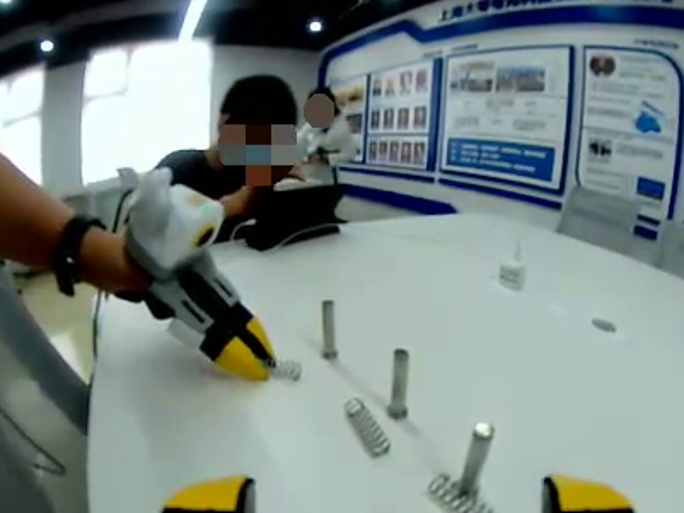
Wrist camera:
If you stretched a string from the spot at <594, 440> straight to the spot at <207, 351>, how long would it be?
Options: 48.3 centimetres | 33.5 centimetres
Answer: 33.5 centimetres
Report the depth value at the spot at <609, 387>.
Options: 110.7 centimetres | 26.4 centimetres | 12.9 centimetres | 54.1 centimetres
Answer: 26.4 centimetres
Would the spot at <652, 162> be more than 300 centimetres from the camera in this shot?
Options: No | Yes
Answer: No
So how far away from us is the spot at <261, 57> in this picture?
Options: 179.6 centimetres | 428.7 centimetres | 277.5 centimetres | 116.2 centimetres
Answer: 428.7 centimetres
